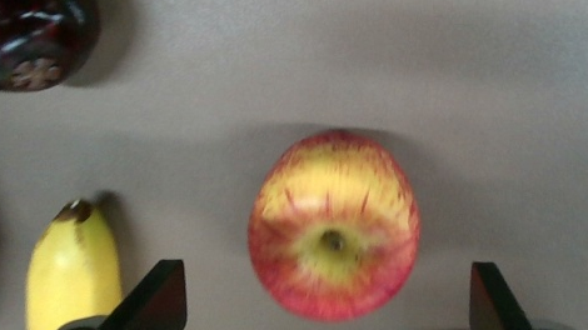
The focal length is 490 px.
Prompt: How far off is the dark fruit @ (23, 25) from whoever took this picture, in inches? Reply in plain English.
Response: Along the camera's viewing axis, the dark fruit @ (23, 25) is 7.2 in out.

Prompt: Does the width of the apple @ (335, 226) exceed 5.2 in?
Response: No.

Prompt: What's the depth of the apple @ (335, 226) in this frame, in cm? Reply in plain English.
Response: Looking through the camera, the apple @ (335, 226) is about 18.2 cm away.

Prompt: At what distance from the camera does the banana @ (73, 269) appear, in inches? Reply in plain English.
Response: The banana @ (73, 269) appears at a camera distance of 8.6 in.

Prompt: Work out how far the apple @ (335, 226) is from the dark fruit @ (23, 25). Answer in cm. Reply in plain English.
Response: The direct distance between the apple @ (335, 226) and the dark fruit @ (23, 25) works out to 14.2 cm.

